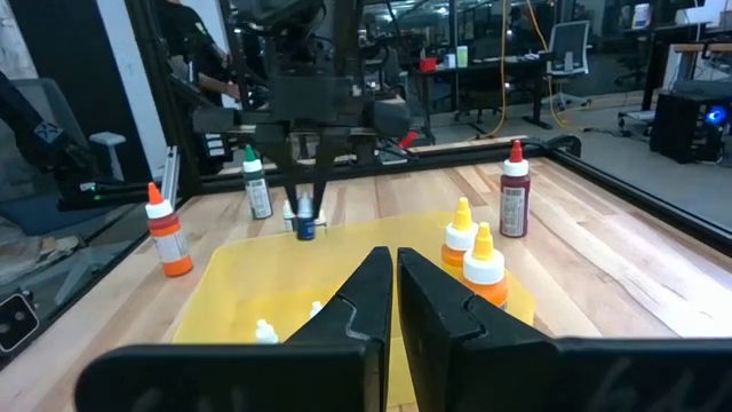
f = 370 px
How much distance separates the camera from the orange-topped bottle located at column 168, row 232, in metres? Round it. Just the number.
0.45
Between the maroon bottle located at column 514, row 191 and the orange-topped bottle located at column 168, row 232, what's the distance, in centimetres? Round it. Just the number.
42
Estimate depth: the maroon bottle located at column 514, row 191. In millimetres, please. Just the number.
448
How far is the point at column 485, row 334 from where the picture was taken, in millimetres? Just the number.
60
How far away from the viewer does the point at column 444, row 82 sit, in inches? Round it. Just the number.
165
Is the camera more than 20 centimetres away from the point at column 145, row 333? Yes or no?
yes
